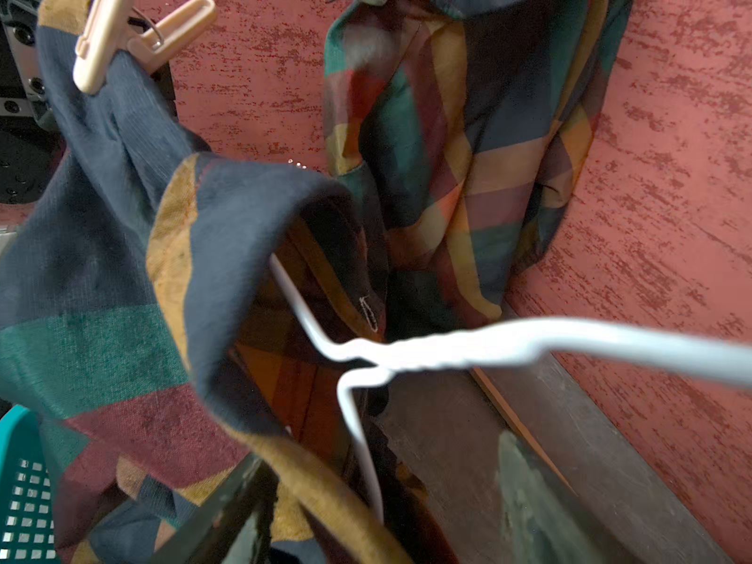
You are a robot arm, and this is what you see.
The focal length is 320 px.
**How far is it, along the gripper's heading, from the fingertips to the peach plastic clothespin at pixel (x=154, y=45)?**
13.7 centimetres in the pointing direction.

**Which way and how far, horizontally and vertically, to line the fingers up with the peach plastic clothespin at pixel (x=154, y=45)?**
It needs 12.5 centimetres left and 11.5 centimetres up.

